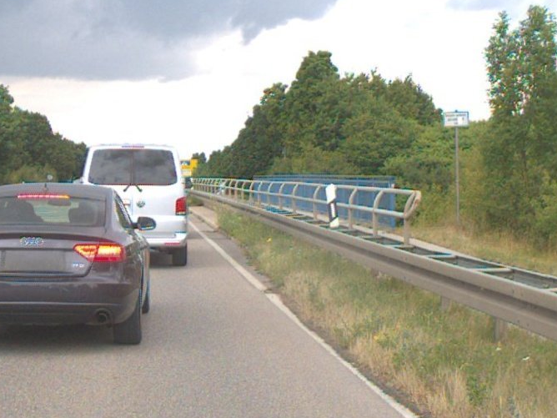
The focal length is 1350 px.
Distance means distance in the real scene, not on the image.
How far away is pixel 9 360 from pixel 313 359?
8.09 ft

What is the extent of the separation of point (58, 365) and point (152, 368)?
0.75 m

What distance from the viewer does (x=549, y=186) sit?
25.6 m

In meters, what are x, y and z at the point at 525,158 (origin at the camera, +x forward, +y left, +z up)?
(28.66, -5.14, 1.00)

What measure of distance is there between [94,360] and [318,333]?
2834mm

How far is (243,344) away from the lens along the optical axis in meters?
12.1

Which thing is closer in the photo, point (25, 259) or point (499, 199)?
point (25, 259)

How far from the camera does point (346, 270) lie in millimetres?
16986

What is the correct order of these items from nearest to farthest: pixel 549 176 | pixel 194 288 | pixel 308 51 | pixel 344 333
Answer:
pixel 344 333 → pixel 194 288 → pixel 549 176 → pixel 308 51

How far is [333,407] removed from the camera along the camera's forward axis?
28.9 ft

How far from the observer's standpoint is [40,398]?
29.3 ft

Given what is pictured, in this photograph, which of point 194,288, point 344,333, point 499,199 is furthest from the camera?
point 499,199

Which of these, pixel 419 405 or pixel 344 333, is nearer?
pixel 419 405

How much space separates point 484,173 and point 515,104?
2914mm

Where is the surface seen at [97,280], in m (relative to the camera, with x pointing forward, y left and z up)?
(11.23, 1.52, -0.57)

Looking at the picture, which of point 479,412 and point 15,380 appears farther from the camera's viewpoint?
point 15,380

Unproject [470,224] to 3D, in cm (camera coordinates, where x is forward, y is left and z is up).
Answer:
(3052, -426, -32)

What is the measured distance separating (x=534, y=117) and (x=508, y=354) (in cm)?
1951

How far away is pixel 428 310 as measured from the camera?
39.3ft

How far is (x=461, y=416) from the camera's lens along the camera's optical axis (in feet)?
26.7

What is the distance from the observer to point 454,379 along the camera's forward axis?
9108mm

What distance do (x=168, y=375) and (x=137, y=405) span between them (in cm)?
147

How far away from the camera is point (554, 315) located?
347 inches
